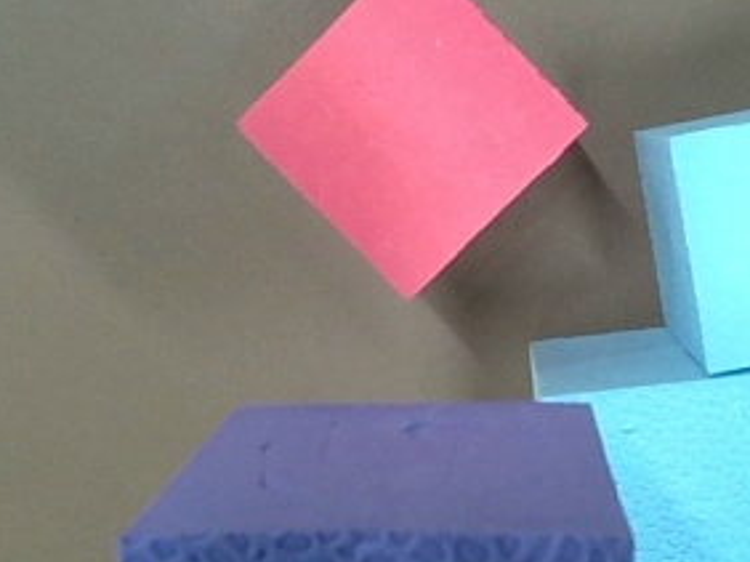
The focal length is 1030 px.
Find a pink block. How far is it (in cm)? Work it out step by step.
Position in the image: (413, 121)
Edges: (321, 212), (499, 33)
Size in pixels = sqrt((499 - 321)^2 + (212 - 33)^2) = 252 px
Real size ≈ 6.0 cm
Distance from the camera = focal length * real size / size in pixels = 1030 * 6.0 / 252 = 24.5 cm
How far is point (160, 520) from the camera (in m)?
0.13
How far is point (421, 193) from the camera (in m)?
0.25
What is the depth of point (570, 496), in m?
0.13
